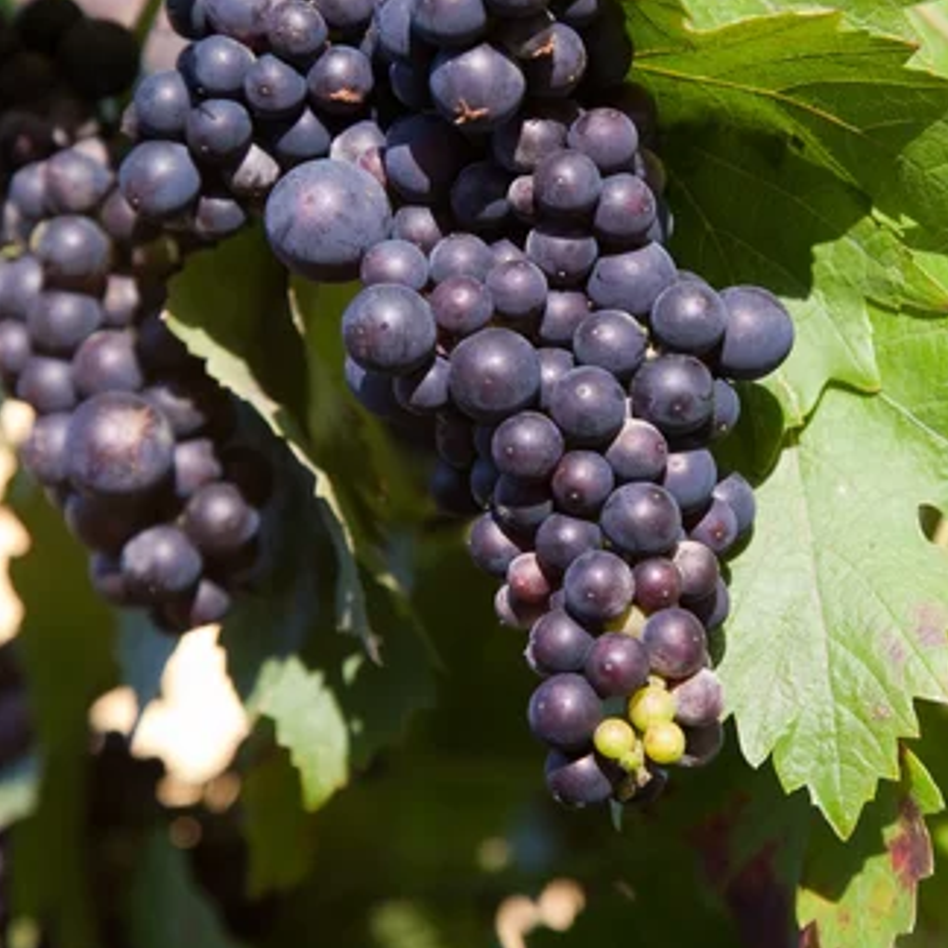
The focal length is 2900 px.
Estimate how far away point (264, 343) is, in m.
0.517
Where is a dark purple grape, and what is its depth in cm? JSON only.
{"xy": [326, 217], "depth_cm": 45.7}
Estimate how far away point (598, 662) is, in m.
0.433
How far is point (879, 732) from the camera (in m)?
0.457
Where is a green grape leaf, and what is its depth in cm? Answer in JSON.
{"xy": [844, 612], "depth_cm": 46.5}
